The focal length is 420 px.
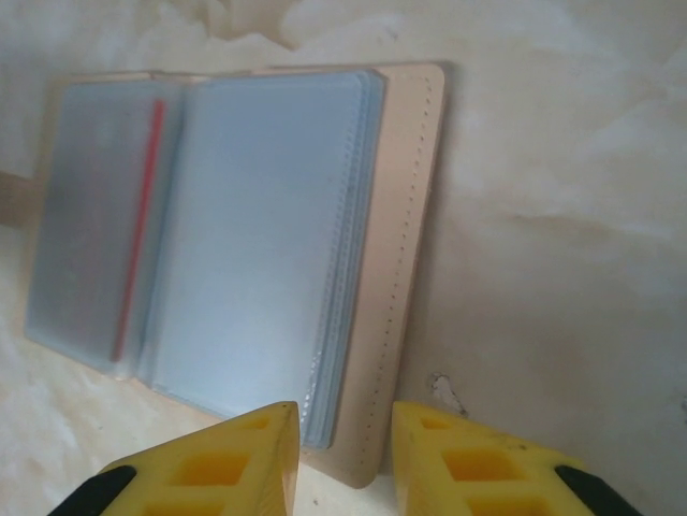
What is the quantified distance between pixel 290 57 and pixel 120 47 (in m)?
0.076

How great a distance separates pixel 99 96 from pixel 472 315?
145 mm

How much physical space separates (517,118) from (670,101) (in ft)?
0.096

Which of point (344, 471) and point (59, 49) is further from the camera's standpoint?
point (59, 49)

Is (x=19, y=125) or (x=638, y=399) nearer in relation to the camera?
(x=638, y=399)

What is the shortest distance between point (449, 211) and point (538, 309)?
0.031 m

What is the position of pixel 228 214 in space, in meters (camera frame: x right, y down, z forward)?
(-0.033, -0.014, 0.119)

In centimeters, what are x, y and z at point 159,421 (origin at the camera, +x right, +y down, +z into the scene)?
(-6.1, 5.2, 13.8)

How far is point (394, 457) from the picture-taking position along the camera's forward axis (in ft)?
0.295

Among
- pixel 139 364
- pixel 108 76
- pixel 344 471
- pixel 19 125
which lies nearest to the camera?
pixel 344 471

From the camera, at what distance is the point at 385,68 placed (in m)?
0.109

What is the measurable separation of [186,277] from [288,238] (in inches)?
1.44

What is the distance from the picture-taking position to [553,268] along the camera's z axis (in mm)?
94

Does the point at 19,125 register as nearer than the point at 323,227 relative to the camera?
No

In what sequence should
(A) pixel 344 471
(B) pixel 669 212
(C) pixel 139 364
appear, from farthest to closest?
(C) pixel 139 364 > (A) pixel 344 471 > (B) pixel 669 212

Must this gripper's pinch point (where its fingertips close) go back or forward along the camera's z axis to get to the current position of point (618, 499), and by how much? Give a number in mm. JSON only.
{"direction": "back", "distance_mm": 37}

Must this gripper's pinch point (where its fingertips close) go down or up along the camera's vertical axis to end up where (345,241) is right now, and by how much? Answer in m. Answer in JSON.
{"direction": "up", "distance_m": 0.041}

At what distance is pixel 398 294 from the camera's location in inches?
4.05

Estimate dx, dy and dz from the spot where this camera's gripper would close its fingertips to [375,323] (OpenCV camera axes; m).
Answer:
(0.007, -0.020, 0.012)

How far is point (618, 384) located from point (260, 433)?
0.074 metres

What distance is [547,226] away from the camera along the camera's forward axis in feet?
0.310

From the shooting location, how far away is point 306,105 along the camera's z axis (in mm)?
111

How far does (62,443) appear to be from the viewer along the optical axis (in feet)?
0.512

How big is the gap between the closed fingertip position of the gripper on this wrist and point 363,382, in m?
0.015

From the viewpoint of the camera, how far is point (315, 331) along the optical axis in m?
0.108

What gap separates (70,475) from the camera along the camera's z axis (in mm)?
153

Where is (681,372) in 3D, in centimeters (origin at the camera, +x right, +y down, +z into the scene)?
(6.7, 2.2, 8.3)
